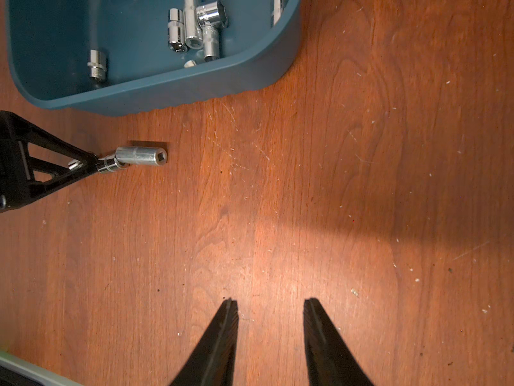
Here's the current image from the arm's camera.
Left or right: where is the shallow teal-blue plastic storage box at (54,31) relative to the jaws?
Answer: That's left.
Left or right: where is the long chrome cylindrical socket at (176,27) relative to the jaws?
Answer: That's left.
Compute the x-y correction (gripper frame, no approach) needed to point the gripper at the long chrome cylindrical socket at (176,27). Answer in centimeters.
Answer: Move 9.1 cm left and 12.4 cm up.
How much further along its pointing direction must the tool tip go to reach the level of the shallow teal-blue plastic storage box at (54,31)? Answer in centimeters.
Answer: Around 18.0 cm forward.
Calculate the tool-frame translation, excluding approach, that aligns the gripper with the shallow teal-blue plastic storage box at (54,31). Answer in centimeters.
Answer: Go 21.0 cm left and 12.3 cm up.
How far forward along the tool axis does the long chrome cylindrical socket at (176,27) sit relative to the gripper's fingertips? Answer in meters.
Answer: Looks like 0.172 m.
